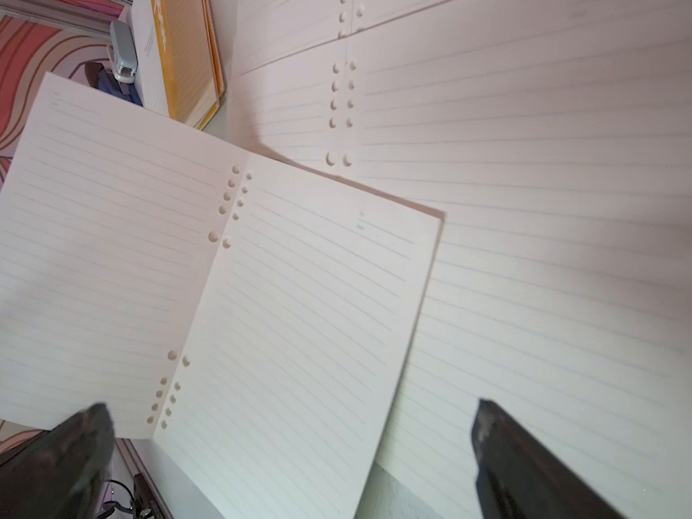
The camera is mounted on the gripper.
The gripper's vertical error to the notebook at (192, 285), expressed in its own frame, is 8.8 centimetres down.
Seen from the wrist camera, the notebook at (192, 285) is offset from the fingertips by 8.3 centimetres to the left.
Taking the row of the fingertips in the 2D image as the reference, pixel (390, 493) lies below it.
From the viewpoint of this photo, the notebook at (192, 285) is 28.9 centimetres away.
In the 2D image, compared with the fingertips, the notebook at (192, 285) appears higher.
